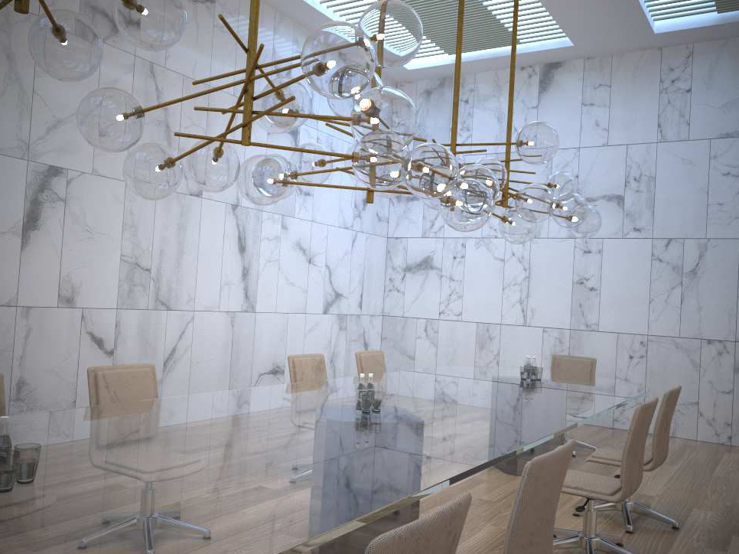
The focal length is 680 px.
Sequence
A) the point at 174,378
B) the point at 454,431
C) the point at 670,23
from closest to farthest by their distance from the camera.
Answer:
the point at 454,431 < the point at 174,378 < the point at 670,23

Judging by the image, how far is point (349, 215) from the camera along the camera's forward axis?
9.97m

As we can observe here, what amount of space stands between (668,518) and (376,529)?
2385mm

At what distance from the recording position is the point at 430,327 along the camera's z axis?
34.0 ft

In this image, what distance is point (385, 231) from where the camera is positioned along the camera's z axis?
10839 millimetres

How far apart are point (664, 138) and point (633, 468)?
609 centimetres

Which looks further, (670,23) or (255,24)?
(670,23)

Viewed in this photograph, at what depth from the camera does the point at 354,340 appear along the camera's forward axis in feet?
33.4

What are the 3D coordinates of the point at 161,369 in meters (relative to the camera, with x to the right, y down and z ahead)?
(-2.18, 0.96, 7.11)

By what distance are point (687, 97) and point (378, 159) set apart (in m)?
7.05

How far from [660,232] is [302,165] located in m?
6.06

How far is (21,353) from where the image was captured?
584 cm

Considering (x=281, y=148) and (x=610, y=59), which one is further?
(x=610, y=59)

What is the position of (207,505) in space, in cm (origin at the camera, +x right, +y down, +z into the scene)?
(-49, 69, 206)

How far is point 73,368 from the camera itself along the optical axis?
626 cm

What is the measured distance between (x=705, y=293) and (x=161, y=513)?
26.2 ft

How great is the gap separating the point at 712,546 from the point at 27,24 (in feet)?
21.7

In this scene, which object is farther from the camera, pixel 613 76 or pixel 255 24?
pixel 613 76

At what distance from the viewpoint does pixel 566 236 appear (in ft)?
30.6

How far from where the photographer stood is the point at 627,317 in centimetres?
885

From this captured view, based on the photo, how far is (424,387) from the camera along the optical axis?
5.25 m

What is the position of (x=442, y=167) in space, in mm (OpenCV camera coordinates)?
(353, -527, 3277)

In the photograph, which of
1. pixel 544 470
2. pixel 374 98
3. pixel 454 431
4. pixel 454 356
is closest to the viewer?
pixel 544 470
